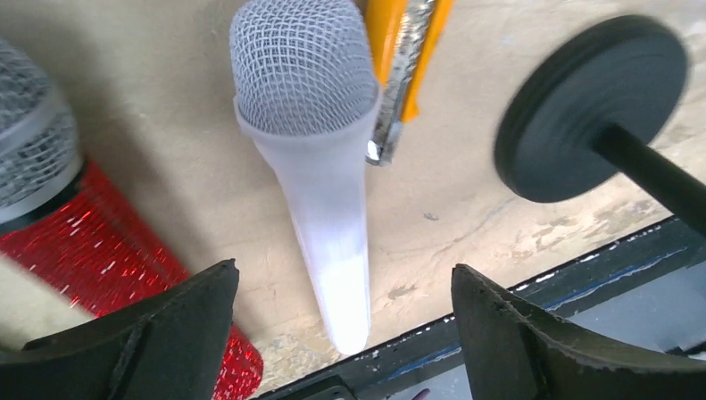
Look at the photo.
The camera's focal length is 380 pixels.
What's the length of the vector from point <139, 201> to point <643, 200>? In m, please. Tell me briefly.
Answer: 0.356 meters or so.
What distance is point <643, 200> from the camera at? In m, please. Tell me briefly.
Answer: Roughly 0.303 meters.
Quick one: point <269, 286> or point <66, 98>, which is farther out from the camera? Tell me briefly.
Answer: Point <269, 286> is more distant.
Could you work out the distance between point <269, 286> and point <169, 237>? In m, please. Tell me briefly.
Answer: About 0.070 meters apart.
